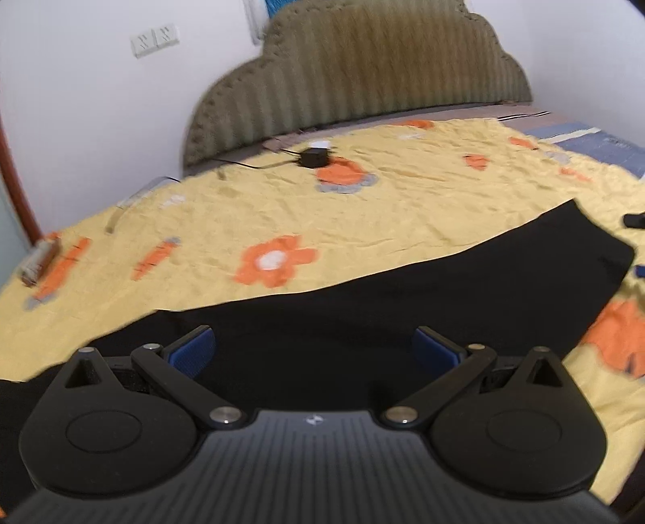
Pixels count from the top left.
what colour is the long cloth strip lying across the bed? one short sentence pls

The cloth strip is black.

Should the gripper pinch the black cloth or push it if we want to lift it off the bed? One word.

Pinch

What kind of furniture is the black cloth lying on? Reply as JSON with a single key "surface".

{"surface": "bed"}

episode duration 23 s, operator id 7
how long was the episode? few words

23 s

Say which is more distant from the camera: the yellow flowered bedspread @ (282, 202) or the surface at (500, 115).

The surface at (500, 115)

